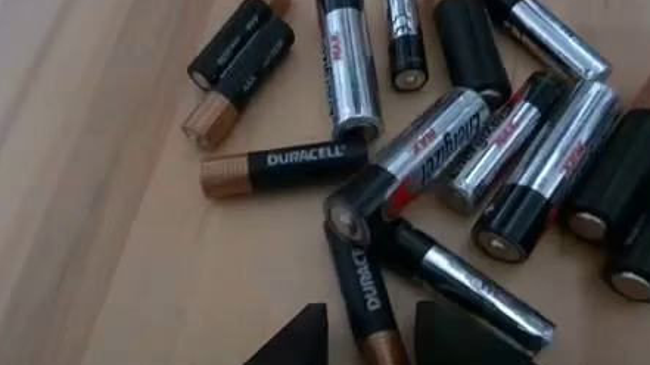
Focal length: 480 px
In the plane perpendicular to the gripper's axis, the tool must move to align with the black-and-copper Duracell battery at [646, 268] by 0.06 metres right and 0.02 metres up.
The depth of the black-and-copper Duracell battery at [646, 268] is 0.10 metres.
